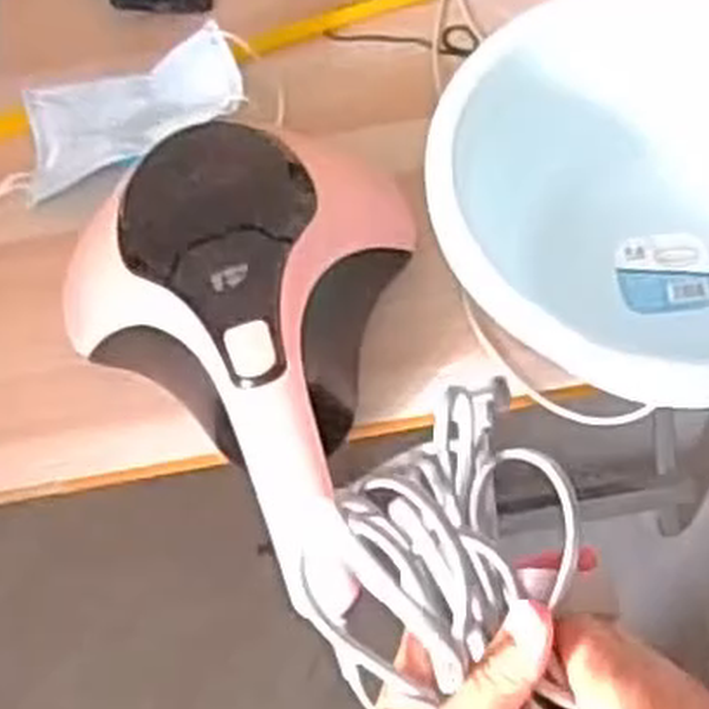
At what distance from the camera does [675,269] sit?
697 mm

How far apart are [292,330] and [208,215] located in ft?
0.287

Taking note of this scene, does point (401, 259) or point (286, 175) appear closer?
point (286, 175)

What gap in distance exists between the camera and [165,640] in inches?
48.84

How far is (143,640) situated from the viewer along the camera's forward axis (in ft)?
4.115

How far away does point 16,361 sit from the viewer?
0.763 meters

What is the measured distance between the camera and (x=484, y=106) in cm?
67.3

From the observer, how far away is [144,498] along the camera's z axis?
1286 mm

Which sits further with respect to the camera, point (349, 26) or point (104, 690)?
point (104, 690)

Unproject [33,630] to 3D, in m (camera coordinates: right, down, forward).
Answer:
(-0.356, 0.308, 1.301)

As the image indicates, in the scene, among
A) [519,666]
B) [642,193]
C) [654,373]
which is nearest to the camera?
[519,666]

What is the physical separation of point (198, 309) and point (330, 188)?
187 mm

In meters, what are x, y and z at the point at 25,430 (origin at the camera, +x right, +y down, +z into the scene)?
(-0.207, 0.048, 0.740)

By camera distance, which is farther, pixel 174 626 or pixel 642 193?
pixel 174 626

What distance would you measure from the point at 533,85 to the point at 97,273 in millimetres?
279

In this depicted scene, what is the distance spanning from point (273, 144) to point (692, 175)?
0.843 ft

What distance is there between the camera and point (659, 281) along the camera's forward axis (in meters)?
0.697

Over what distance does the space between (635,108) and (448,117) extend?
128 mm

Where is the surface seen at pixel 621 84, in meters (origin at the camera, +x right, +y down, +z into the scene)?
(0.163, -0.165, 0.688)

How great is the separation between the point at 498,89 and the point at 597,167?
0.085 m

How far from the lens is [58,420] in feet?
2.444

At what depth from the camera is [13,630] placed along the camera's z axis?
1.306 metres

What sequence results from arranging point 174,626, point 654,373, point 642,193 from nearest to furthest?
1. point 654,373
2. point 642,193
3. point 174,626
